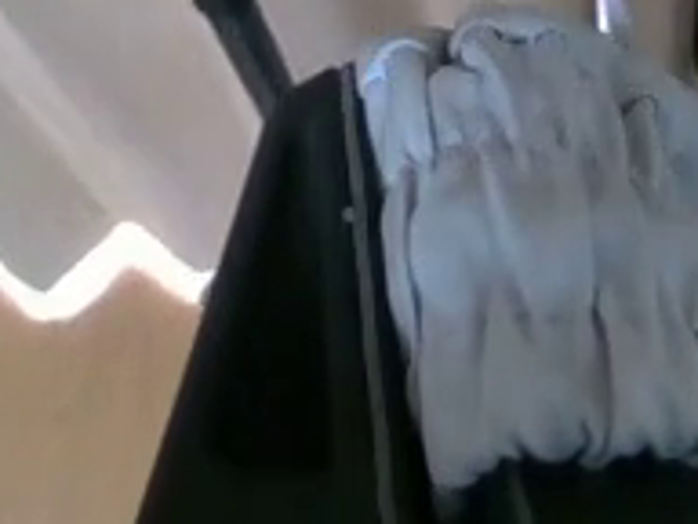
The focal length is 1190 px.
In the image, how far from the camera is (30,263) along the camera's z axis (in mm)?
1291

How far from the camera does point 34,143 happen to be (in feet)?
3.32

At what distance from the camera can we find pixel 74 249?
49.45 inches

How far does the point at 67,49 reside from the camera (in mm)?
852

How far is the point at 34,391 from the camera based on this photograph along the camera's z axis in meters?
1.32

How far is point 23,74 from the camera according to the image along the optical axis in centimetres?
89.1

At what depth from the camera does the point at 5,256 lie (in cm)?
128.3

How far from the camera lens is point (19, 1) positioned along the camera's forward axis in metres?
0.79
